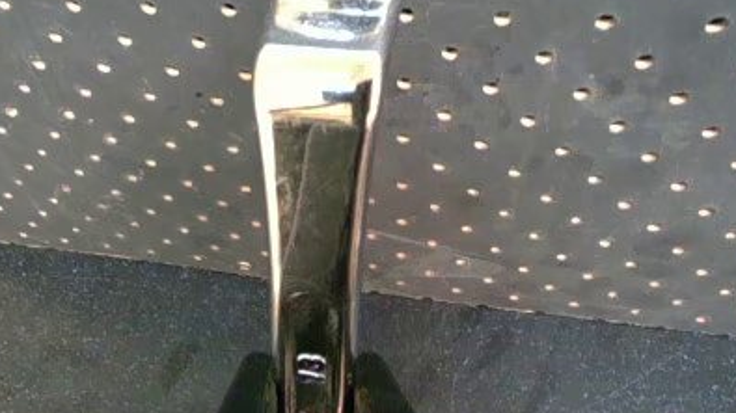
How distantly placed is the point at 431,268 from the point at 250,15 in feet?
0.49

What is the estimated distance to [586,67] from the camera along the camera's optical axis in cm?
17.4

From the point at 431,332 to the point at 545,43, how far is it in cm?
16.4

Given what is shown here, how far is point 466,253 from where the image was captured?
26.3cm

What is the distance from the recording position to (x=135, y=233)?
295mm

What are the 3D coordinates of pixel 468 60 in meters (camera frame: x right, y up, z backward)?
(0.029, 0.042, -0.177)

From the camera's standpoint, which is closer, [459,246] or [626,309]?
[459,246]

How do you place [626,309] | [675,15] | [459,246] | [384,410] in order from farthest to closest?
1. [626,309]
2. [459,246]
3. [675,15]
4. [384,410]

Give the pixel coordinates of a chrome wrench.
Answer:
(315, 151)

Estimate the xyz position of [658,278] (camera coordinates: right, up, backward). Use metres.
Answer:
(0.116, -0.028, -0.259)

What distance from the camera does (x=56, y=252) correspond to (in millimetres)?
325

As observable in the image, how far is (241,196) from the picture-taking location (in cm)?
25.3

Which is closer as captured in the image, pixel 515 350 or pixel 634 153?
pixel 634 153

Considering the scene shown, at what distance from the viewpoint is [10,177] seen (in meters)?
0.27

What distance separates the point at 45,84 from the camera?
0.21 meters

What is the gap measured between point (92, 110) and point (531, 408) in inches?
8.75

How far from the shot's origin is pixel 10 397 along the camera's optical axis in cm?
28.5

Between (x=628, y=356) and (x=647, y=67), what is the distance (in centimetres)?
16.0
